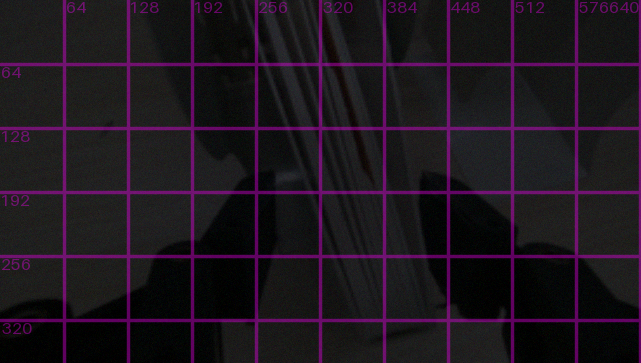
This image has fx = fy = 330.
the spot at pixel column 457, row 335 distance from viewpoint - 18.5 cm
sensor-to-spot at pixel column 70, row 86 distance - 25.5 cm
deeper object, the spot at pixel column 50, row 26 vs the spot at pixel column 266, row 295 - The spot at pixel column 50, row 26
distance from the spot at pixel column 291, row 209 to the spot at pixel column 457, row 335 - 12.2 cm
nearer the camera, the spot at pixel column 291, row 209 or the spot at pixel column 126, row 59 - The spot at pixel column 291, row 209
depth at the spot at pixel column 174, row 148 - 23.3 cm
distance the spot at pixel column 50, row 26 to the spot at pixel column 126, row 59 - 8.2 cm
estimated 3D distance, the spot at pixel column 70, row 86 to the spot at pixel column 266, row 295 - 22.6 cm
